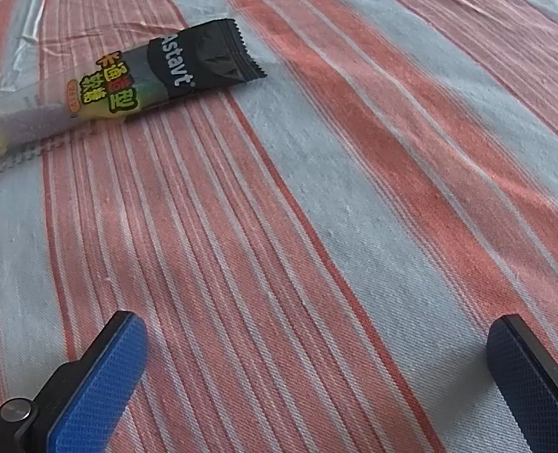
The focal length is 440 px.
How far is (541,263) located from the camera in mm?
124

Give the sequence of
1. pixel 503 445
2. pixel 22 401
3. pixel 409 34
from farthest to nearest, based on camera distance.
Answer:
pixel 409 34 → pixel 503 445 → pixel 22 401

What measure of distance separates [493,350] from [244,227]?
8.3cm

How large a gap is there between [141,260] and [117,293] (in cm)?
1.3

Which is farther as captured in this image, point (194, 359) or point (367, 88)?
point (367, 88)

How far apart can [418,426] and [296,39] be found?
170mm

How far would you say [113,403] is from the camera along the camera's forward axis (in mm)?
96

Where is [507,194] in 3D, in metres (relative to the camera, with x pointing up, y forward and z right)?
(0.010, 0.139, 0.079)

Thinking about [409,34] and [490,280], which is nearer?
[490,280]

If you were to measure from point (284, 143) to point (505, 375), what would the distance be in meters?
0.107

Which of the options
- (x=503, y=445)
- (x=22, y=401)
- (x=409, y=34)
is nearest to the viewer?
(x=22, y=401)

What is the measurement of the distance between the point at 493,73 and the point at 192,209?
0.470 feet

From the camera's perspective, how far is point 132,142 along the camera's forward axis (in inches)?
6.51

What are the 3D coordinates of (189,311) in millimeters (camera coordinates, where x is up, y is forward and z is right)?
(-25, 126, -26)

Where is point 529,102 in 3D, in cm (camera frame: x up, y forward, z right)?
(5.3, 16.4, 10.8)

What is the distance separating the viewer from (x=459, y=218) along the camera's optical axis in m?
0.136

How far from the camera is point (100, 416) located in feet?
0.289

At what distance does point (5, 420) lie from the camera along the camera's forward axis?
68 mm

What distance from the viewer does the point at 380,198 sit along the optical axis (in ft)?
0.469

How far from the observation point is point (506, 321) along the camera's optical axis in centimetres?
10.0

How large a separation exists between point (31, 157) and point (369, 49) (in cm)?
15.7

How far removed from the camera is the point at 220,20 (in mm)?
190

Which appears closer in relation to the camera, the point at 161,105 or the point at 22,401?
the point at 22,401
